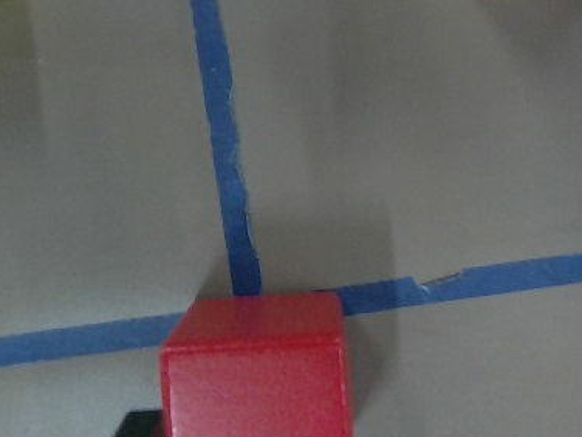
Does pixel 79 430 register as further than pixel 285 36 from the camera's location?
Yes

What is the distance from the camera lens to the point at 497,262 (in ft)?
0.765

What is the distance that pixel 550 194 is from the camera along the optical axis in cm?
22.9

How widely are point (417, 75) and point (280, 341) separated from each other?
9.6cm

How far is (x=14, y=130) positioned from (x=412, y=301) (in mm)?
140

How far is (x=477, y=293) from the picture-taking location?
0.771 feet

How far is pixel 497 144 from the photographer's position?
0.228m

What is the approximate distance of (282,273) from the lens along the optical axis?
0.779 feet

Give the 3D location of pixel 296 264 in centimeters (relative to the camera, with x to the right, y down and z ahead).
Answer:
(0.2, 1.5, 23.7)

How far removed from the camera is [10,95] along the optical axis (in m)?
0.233

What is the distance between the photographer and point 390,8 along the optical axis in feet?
0.733

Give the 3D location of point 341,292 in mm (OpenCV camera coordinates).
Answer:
(17, 24, 237)

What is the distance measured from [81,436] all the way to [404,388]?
108mm

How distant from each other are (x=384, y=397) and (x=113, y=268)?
99 mm

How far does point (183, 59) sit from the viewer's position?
0.229 m

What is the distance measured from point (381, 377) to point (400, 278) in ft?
0.110

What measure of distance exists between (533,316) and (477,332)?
0.062 ft

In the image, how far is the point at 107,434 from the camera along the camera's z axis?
0.247 meters

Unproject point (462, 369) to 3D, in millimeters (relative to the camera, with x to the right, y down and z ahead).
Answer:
(57, 50, 239)
